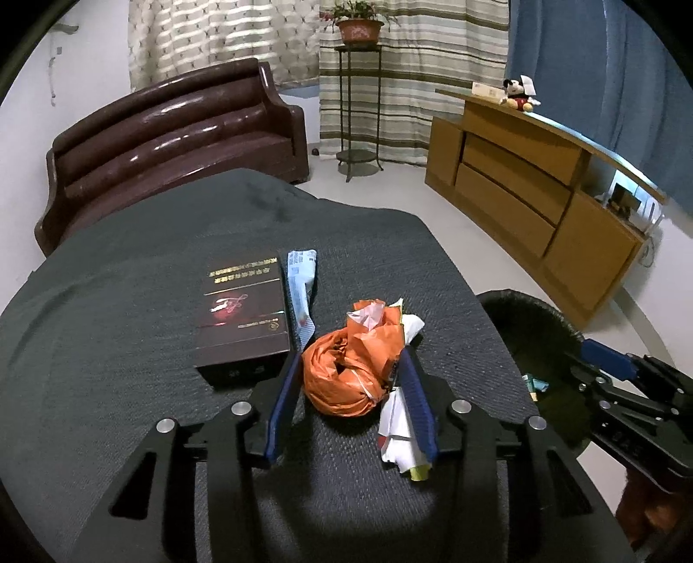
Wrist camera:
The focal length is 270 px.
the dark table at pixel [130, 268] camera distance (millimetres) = 213
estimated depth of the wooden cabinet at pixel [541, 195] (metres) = 0.823
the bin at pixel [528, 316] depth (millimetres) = 322
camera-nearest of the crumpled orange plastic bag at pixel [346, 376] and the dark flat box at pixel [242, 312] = crumpled orange plastic bag
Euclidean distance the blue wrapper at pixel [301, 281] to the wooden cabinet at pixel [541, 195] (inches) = 43.0
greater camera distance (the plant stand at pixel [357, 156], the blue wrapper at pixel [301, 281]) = plant stand
